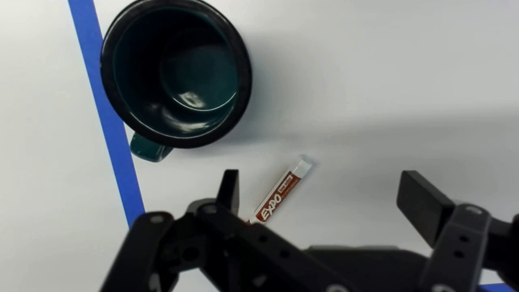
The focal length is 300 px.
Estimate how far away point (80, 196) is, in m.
0.33
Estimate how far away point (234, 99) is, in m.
0.21
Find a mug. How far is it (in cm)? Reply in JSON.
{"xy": [177, 70], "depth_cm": 27.7}
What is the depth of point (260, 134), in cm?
30.3
